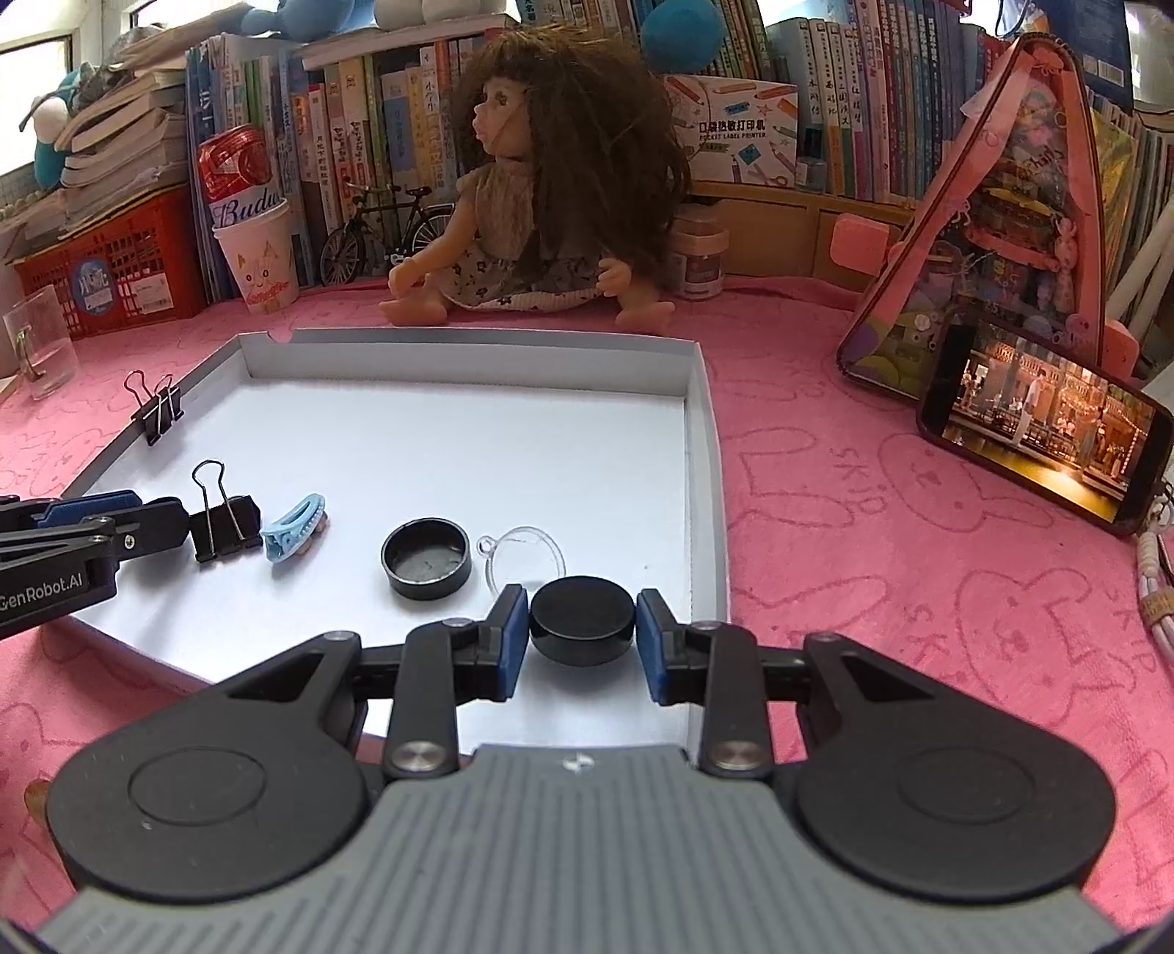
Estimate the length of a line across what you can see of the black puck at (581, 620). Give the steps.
Actual size ≈ 2.7 cm
Edges: (581, 576), (581, 666)
Apparent size = 666 - 576 = 90 px
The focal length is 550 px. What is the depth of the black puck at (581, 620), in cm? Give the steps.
Depth = focal length * actual size / apparent size = 550 * 2.7 / 90 = 16.5 cm
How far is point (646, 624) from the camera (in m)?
0.115
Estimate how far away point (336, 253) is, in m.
0.474
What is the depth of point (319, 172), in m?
0.440
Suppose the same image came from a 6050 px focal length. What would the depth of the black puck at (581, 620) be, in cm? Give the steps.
Depth = focal length * actual size / apparent size = 6050 * 2.7 / 90 = 181.5 cm
